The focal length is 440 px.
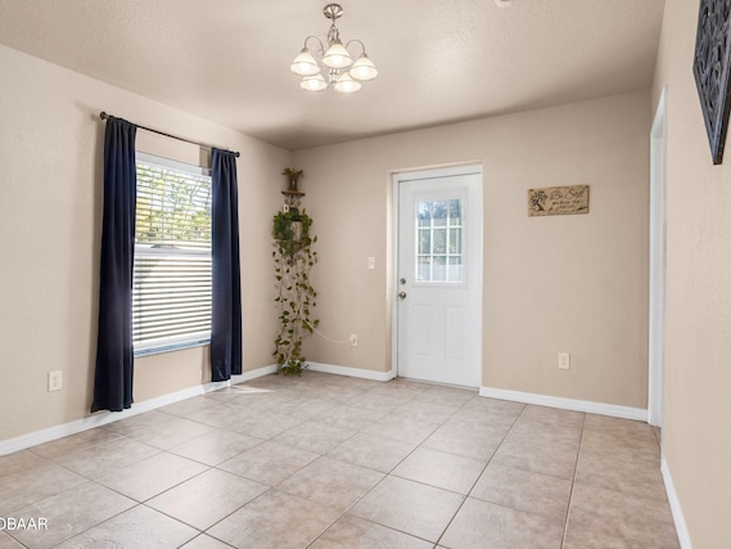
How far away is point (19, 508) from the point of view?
209 centimetres

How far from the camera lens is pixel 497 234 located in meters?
3.96

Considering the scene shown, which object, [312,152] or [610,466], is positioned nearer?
[610,466]

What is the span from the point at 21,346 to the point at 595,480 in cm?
359

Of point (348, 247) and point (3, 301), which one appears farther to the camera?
point (348, 247)

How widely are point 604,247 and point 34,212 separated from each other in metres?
4.17

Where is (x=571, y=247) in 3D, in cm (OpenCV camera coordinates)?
(170, -22, 364)

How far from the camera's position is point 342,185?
482 centimetres

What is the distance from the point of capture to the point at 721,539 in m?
1.27

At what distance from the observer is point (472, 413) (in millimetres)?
3545

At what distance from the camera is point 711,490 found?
55.4 inches

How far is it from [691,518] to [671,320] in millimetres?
881

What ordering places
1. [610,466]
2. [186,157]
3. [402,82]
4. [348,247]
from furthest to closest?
[348,247] > [186,157] > [402,82] > [610,466]

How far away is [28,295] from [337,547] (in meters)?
2.54

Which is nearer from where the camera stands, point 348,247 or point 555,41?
point 555,41

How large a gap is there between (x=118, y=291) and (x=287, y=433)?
1.64 m

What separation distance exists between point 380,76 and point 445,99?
0.69 metres

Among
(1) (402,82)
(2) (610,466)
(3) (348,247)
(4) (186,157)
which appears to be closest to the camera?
(2) (610,466)

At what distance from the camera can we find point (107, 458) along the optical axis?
2659 millimetres

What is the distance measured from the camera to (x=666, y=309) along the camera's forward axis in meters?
2.32

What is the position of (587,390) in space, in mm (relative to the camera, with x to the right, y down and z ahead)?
(1804, 940, 3589)

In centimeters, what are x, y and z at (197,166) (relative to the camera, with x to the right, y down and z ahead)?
(-155, -99, 398)

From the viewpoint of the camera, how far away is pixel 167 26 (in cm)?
250
